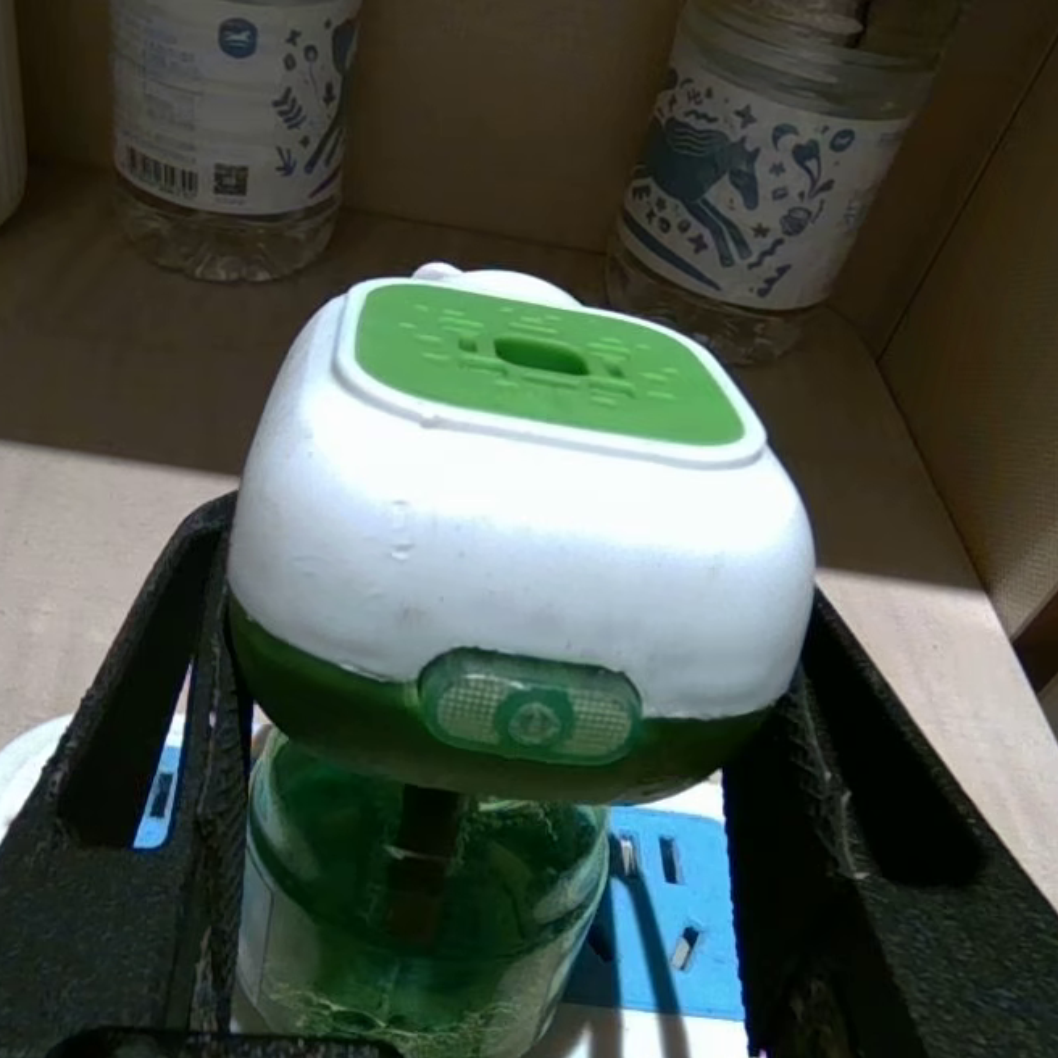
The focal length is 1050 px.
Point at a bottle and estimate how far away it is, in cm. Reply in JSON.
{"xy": [231, 66], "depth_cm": 25.7}
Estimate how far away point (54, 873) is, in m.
0.063
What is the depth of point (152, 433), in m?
0.257
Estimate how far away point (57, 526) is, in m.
0.230
